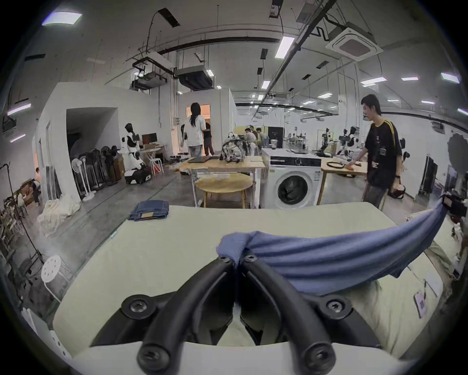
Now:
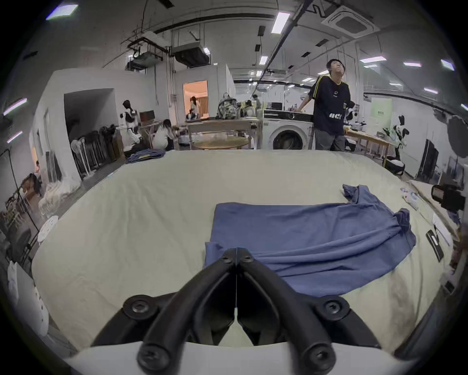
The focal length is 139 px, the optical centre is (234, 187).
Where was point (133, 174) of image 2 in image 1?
[139, 243]
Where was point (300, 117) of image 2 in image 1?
[307, 162]
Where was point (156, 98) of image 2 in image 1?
[159, 120]
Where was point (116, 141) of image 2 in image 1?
[117, 164]
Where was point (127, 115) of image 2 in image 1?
[129, 140]
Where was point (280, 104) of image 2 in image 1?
[281, 128]
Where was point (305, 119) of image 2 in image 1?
[311, 164]
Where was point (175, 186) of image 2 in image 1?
[187, 276]
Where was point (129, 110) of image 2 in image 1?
[131, 134]
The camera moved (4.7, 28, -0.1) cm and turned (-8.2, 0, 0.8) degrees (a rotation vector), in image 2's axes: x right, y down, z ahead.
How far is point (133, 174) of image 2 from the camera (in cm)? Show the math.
In image 1: (139, 243)
Lens distortion: too large to triangulate
Depth ≈ 60.6 cm
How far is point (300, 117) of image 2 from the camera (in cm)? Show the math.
In image 1: (307, 162)
Lens distortion: too large to triangulate
Depth ≈ 122.0 cm
